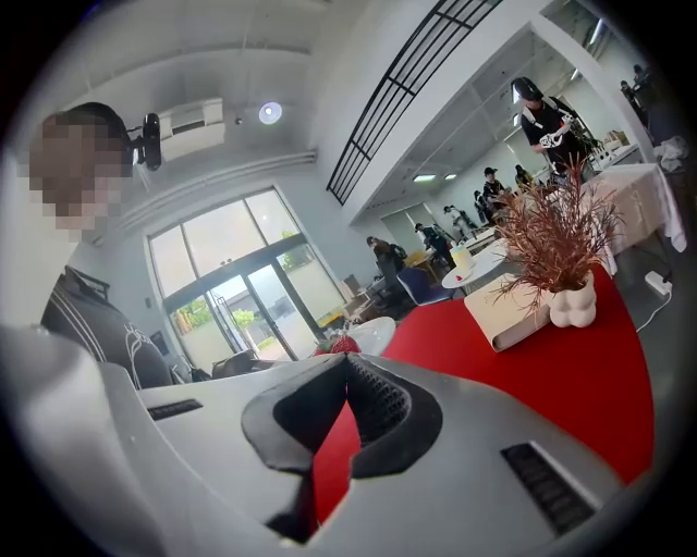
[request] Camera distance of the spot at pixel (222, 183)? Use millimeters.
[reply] Somewhere near 3020 mm.
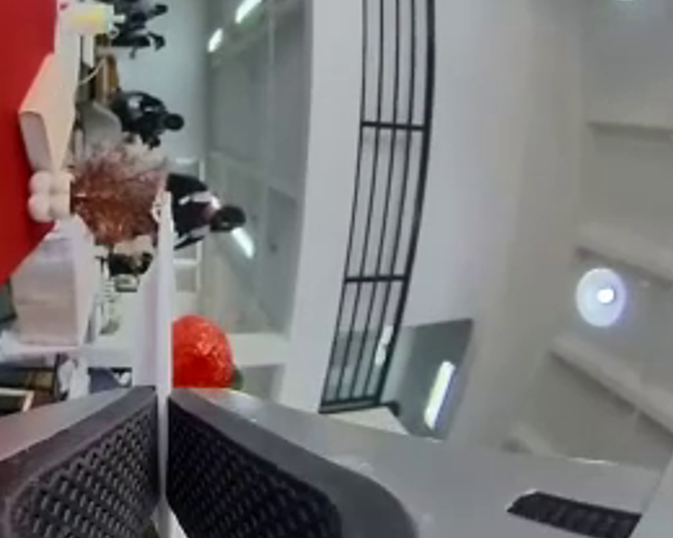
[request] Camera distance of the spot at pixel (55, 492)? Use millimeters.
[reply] Somewhere near 57 mm.
